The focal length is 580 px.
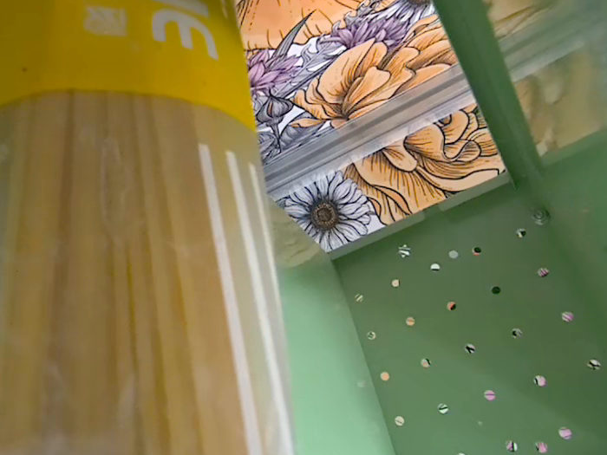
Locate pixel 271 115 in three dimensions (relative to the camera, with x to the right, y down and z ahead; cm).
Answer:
(-4.6, -13.7, 77.0)

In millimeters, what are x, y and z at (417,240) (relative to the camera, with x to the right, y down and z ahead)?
(80, 7, 503)

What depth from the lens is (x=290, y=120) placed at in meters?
0.80

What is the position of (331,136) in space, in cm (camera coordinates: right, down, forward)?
(3.1, -12.5, 88.1)

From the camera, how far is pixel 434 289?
484 millimetres

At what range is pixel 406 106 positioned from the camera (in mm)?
861

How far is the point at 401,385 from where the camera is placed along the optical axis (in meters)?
0.47

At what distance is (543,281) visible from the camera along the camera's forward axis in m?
0.46

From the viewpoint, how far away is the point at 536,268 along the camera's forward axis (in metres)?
0.46

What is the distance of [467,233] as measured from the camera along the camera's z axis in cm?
48.9

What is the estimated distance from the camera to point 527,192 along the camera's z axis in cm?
47.9

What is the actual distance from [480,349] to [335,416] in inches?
5.27

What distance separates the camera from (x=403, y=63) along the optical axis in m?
0.78
